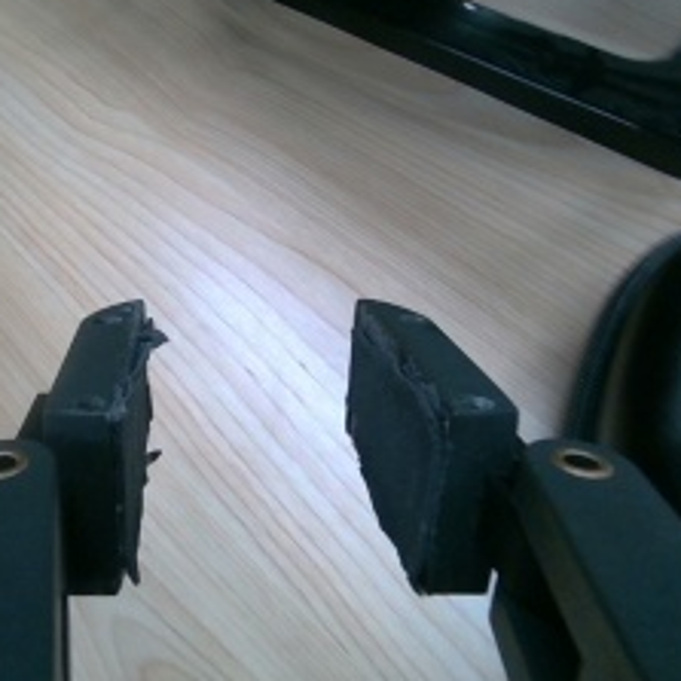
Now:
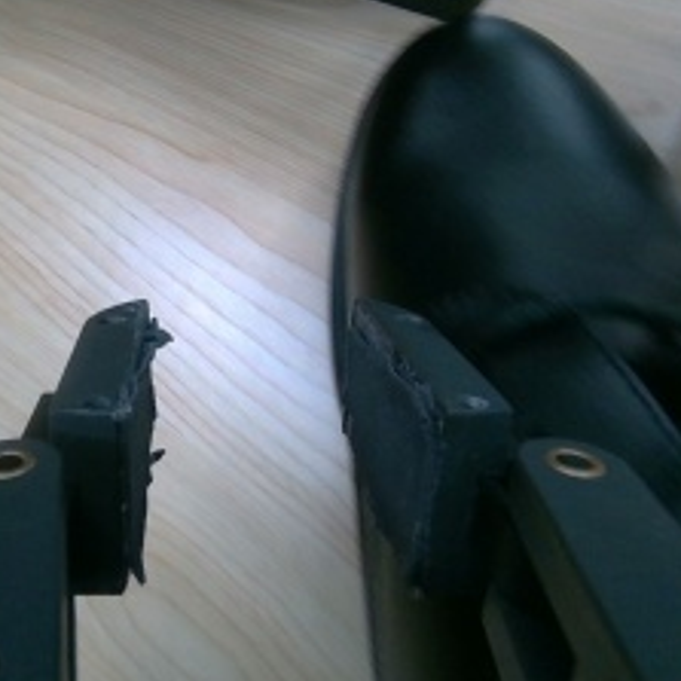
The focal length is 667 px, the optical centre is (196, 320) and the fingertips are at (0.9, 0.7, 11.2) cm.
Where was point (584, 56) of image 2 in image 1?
out of view
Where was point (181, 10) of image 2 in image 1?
[369, 124]
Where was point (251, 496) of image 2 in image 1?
out of view
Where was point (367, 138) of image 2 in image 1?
[633, 336]
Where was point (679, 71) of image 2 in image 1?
out of view
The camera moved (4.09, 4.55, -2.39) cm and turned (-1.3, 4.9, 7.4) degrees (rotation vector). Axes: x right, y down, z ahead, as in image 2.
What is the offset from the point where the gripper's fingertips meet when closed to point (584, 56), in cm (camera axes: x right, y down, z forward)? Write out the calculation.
In image 1: out of view, so can't triangulate
Depth ≈ 23.3 cm
Right of the camera ≈ 13.7 cm
Down from the camera ≈ -9.3 cm
From the fingertips = (right, down, depth) - fingertips = (13.7, -9.3, 23.3) - (0.9, 0.7, 11.2) = (12.8, -10.0, 12.1) cm
Between the fingers? no
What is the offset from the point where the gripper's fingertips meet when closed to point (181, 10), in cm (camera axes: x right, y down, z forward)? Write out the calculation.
In image 1: (369, 124)
Lens distortion: small
With the camera's turn undone = (369, 124) rotated by (1.3, -4.9, -7.4) degrees = (283, 94)
Disparity in x = 283 - 181 = 102 px
Pixels from centre = 283 - 196 = 87 px
Depth = (focal length × move right - pixels from centre × move ahead) / disparity = (667 × 4.09 - 87 × (-2.39)) / 102 = (2728.03 - (-207.93)) / 102 = 2935.96 / 102 = 28.8 cm
Right of the camera = (x - centre x) × depth / focal length = (181 - 196) × 28.8 / 667 = -0.6 cm
Down from the camera = (y - centre y) × depth / focal length = (10 - 320) × 28.8 / 667 = -13.4 cm
From the fingertips = (right, down, depth) - fingertips = (-0.6, -13.4, 28.8) - (0.9, 0.7, 11.2) = (-1.5, -14.1, 17.6) cm
Between the fingers? no
